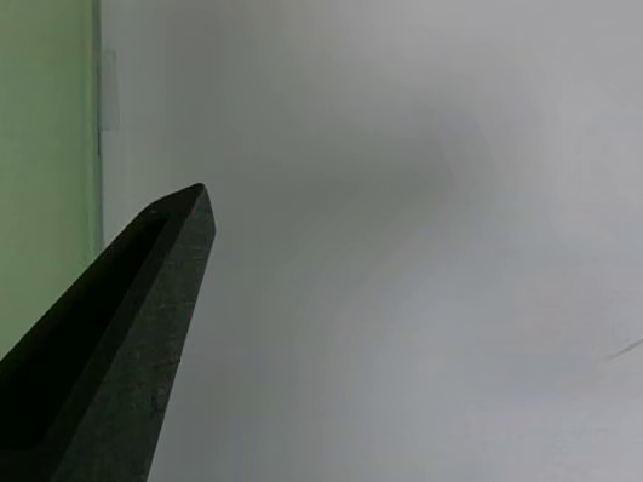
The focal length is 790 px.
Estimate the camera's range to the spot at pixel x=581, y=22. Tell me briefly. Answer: Roughly 294 mm.
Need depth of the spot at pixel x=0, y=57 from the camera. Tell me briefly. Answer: Around 322 mm.
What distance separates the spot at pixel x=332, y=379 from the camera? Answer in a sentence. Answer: Its depth is about 298 mm.
